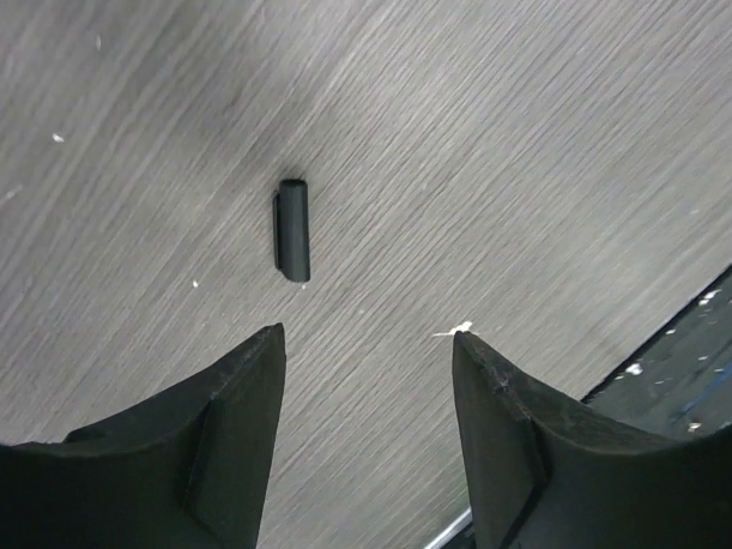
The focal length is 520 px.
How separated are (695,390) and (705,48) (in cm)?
20.3

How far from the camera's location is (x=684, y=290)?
0.275 meters

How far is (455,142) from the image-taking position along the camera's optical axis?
0.696 feet

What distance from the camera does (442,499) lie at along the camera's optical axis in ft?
1.042

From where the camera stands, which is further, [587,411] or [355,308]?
[355,308]

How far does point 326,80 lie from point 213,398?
138mm

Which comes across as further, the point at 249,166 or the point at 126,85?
the point at 249,166

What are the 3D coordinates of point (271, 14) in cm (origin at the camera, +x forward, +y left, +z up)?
(17.8, 3.2, 8.9)

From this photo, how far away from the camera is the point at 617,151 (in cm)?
22.8

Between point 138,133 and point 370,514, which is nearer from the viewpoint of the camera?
point 138,133

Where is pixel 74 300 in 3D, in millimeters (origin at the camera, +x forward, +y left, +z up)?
(212, 119, -11)

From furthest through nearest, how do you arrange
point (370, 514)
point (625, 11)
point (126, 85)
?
point (370, 514) > point (625, 11) > point (126, 85)

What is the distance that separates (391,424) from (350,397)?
3.2 centimetres

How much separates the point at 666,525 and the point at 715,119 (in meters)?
0.246

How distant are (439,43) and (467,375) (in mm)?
133

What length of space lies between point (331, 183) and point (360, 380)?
0.104 metres

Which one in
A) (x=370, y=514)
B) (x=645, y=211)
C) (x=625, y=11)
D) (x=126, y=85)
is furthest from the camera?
(x=370, y=514)

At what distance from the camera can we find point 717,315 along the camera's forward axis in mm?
288

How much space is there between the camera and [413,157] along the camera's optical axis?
0.695 feet

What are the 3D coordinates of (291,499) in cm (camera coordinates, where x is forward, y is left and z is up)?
(29.2, 4.2, -12.7)

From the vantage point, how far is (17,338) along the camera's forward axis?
0.215m

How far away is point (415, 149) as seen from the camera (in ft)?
0.690

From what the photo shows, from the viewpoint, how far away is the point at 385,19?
0.609ft
